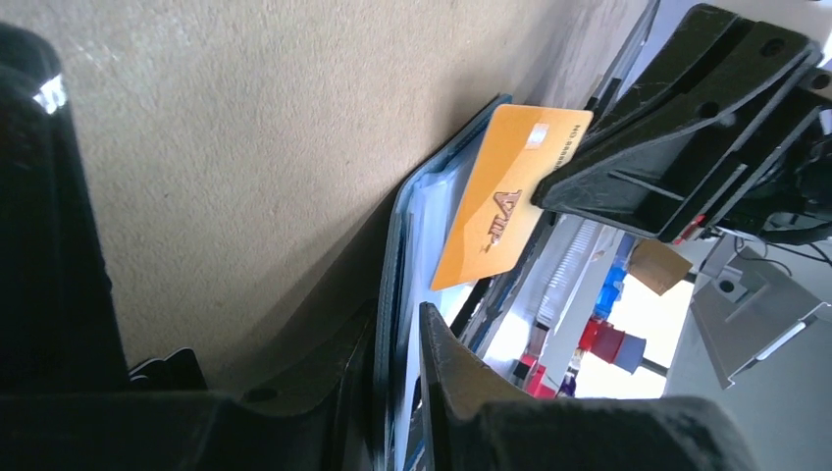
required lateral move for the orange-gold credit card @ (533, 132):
Right.
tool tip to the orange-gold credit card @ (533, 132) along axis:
0.054 m.
